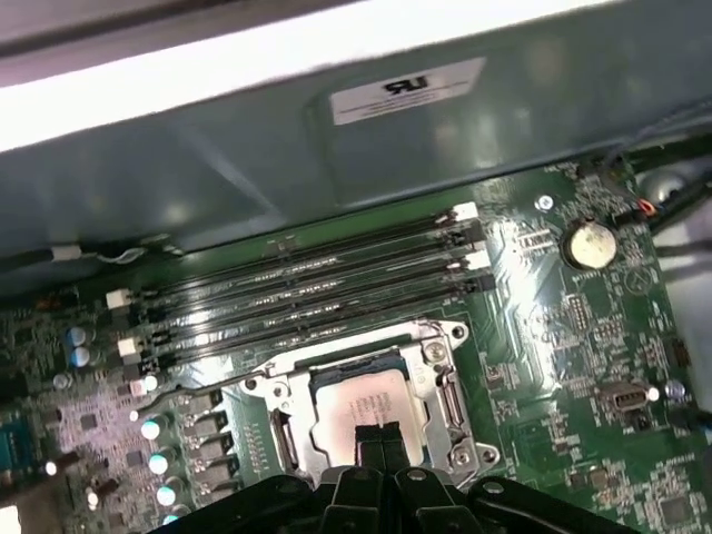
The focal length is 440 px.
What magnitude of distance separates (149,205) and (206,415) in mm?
105

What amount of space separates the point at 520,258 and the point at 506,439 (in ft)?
0.264

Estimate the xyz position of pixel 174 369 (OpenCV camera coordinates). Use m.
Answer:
(-0.080, 0.044, 0.195)

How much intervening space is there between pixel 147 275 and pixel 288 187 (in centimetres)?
9.4

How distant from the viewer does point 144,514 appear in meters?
0.193

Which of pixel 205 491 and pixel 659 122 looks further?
pixel 205 491

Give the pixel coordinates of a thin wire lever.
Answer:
[198, 389]

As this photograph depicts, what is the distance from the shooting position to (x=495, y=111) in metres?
0.113

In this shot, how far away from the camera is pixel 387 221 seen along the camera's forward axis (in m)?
0.195

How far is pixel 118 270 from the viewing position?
0.196 m

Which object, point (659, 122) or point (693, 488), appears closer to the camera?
point (659, 122)

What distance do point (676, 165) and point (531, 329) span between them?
0.113 m

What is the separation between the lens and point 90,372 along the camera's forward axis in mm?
196

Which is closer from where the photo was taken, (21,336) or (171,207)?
(171,207)

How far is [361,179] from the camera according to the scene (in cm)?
15.4

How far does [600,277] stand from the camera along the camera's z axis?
0.197 metres

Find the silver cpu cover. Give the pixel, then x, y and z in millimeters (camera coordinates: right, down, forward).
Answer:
(442, 384), at (38, 48, 189)

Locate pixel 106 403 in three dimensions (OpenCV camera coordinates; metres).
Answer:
(-0.110, 0.059, 0.195)

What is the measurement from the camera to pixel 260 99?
0.076 m
